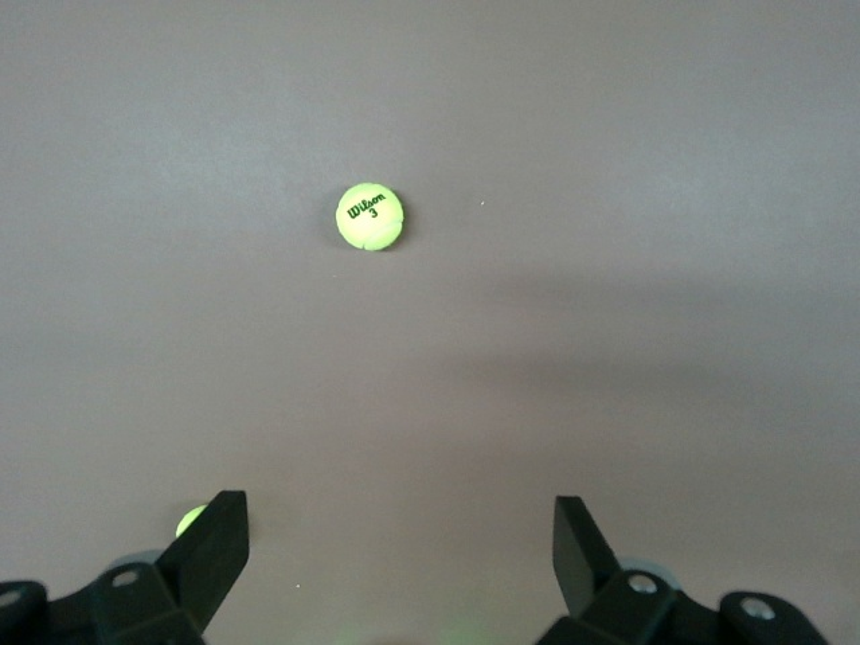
How far is the Wilson tennis ball at 368,215 from my fingertips?
(1) 27cm
(2) 40cm
2
